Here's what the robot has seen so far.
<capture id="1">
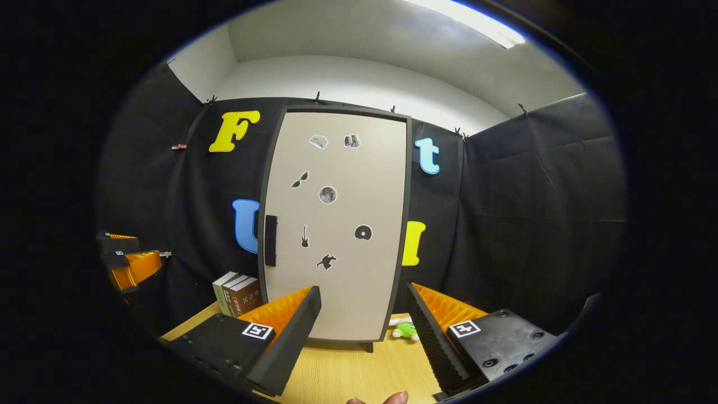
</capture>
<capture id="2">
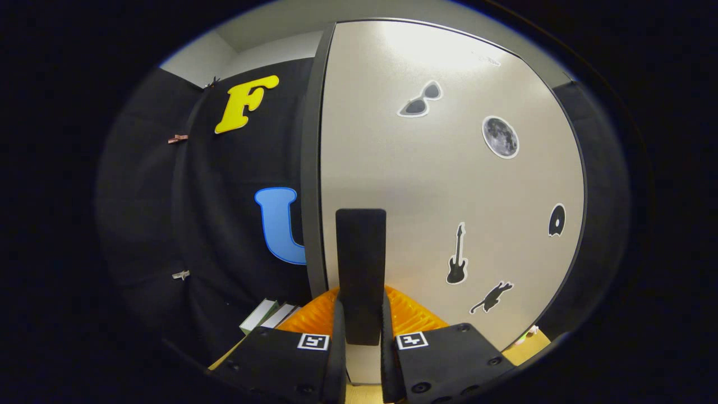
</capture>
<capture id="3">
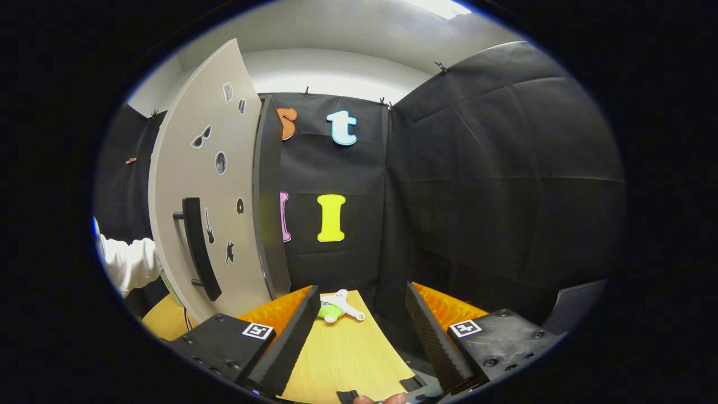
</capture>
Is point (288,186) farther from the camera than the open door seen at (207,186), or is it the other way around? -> Point (288,186), it's more distant.
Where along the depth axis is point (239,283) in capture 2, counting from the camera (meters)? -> Somewhere near 0.559m.
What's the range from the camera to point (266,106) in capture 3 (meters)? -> Approximately 0.380m.
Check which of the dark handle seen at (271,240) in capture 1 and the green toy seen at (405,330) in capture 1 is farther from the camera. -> Looks like the green toy.
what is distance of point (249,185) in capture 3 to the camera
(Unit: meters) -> Close to 0.369m.
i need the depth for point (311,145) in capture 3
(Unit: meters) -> About 0.875m.
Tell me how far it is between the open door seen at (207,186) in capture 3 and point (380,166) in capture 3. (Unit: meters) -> About 0.942m.
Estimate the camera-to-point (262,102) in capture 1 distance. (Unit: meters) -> 0.821m, roughly.
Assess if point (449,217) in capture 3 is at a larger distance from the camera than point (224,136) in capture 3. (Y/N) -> Y.
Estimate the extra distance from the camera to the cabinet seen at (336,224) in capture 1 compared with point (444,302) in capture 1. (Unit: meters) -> Just about 0.336m.
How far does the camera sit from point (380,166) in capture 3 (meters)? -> 1.038m.
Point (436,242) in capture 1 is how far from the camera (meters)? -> Estimated at 1.049m.
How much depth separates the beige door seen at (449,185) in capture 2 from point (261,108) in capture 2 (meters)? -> Point (261,108) in capture 2 sits 0.407m further back.
